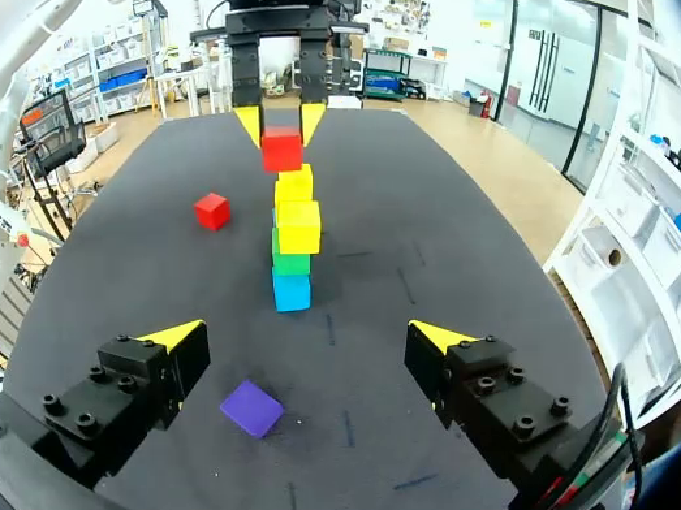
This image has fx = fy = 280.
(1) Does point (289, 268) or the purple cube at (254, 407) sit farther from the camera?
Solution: point (289, 268)
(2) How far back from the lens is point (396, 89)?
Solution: 357.5 cm
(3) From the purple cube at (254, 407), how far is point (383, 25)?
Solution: 475.9 cm
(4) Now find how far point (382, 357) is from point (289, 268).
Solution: 10.7 cm
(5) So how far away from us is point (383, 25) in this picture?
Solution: 313.2 cm
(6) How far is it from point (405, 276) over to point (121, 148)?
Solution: 317.8 cm
